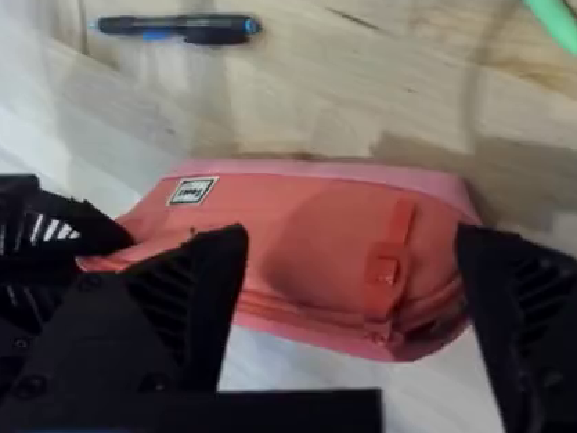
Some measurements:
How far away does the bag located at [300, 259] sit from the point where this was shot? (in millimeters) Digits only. 221
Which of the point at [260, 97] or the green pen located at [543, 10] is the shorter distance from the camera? green pen located at [543, 10]
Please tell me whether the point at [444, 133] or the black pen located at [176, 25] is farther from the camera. black pen located at [176, 25]
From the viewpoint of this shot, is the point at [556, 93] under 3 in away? No
